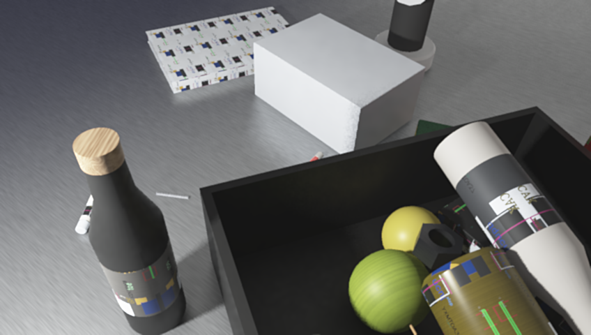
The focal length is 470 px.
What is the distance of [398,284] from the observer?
41.8 cm

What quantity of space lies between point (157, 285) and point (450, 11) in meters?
0.830

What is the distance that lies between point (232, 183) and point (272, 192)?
44mm

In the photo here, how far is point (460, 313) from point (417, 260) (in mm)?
85

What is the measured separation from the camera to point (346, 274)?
513 mm

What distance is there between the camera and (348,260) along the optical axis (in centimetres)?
52.6

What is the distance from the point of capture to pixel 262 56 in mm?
677

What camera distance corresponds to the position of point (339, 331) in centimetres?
46.6

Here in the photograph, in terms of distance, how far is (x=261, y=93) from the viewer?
0.727 m

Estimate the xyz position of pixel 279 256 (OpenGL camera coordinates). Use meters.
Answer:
(-0.018, -0.101, -0.527)

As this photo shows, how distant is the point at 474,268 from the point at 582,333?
97mm

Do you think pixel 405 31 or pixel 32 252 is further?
pixel 405 31

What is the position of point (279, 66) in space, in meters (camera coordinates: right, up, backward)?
(-0.023, 0.142, -0.658)

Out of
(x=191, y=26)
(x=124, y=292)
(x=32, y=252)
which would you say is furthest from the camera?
(x=191, y=26)

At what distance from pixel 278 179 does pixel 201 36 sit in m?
0.464

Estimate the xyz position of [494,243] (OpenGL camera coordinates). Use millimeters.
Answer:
(177, -67, -414)

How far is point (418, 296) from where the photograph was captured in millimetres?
420

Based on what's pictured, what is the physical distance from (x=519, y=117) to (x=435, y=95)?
0.762ft

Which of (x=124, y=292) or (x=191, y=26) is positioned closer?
(x=124, y=292)

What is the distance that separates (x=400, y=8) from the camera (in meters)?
0.741

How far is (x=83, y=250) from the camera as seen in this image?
527mm

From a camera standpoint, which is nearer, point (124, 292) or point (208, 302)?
point (124, 292)

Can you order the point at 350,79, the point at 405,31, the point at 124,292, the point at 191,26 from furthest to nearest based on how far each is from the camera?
the point at 191,26 → the point at 405,31 → the point at 350,79 → the point at 124,292
